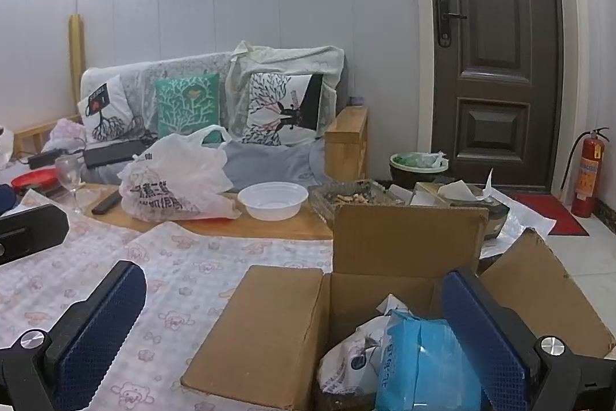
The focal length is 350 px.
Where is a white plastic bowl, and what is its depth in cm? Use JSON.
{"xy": [270, 201], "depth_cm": 71.4}
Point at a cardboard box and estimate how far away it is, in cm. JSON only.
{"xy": [283, 318], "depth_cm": 24.6}
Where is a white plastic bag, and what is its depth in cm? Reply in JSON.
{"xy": [177, 180], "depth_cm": 60.8}
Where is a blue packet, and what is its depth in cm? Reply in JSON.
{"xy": [429, 383], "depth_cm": 16.7}
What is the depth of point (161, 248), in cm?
55.9
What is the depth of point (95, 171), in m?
1.476
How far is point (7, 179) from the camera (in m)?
1.233
